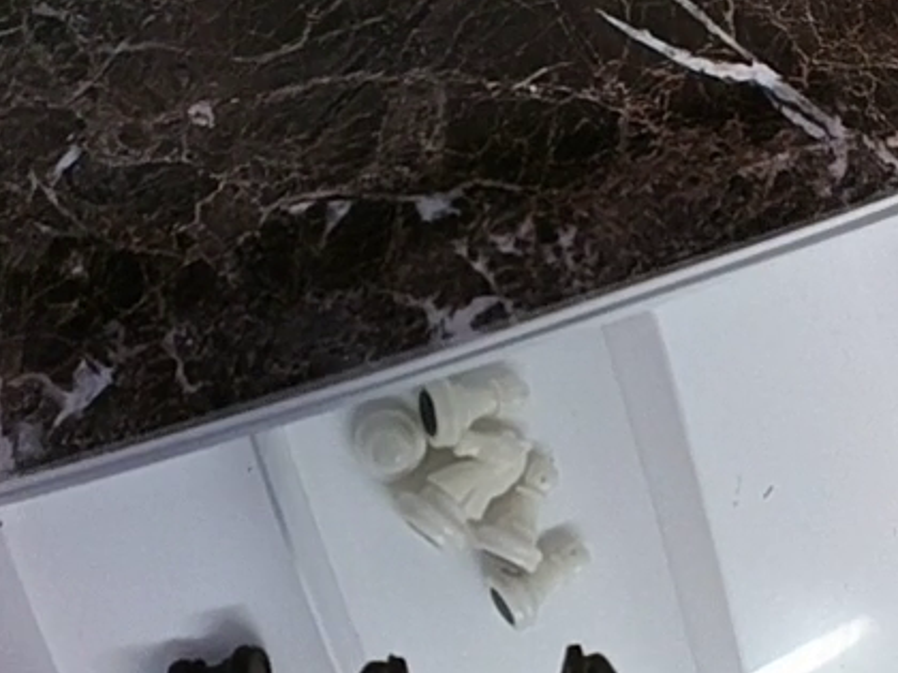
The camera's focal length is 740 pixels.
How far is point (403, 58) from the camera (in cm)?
17.3
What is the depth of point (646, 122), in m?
0.180
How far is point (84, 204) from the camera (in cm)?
16.1
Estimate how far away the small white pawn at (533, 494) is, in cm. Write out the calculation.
Real span ≈ 2.7 cm
Endpoints: (500, 559), (552, 459)
Apparent span = √((552 - 500)² + (559 - 459)²) = 113 px
Distance from the camera = focal length · real span / apparent span = 740 · 2.7 / 113 = 17.7 cm
